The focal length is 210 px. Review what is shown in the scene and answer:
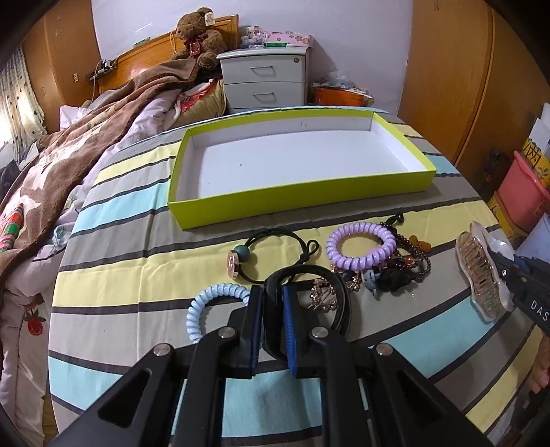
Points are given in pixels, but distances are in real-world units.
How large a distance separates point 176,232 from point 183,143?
115 millimetres

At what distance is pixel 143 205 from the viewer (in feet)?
0.668

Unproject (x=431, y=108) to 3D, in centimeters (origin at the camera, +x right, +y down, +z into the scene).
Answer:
(71.4, -57.3, 60.3)

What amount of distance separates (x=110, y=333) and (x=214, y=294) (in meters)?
0.102

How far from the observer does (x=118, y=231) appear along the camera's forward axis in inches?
7.22

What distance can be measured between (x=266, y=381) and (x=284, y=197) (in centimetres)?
13.8

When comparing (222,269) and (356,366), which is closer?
(356,366)

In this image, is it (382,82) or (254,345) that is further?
(382,82)

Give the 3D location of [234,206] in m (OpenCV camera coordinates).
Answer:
(-0.030, -0.024, 0.168)

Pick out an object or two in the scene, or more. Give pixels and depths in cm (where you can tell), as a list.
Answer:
- striped cloth (138,275): 15.4 cm
- brown blanket (68,165)
- empty lime-green box (295,203): 18.0 cm
- purple coil hair tie (361,246)
- light blue coil tie (194,316)
- grey nightstand (264,78): 76.0 cm

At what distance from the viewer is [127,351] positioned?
115mm

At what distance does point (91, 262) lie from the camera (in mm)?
162

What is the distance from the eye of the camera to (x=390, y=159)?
23.4 cm

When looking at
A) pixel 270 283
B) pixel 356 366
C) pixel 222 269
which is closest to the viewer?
pixel 356 366

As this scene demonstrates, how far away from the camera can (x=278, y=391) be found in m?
0.104

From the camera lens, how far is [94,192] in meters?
0.233

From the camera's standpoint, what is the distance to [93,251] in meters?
0.170

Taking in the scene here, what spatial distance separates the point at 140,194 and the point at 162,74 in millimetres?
949
